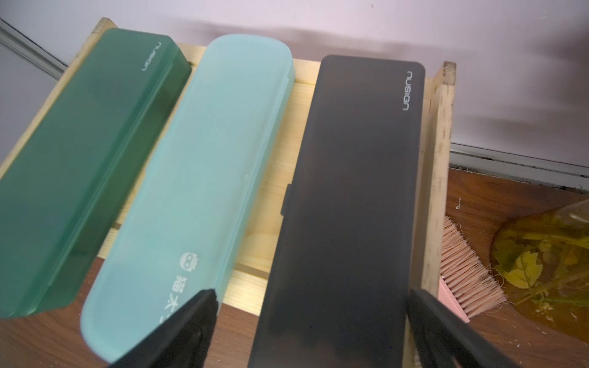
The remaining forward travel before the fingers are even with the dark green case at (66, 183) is 2.5 inches.
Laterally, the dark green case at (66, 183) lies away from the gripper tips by 6.4 inches to the left.
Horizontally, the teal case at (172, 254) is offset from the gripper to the left.
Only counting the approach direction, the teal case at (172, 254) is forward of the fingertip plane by 1.3 inches.
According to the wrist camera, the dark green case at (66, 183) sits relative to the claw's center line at 1.0 inches up.
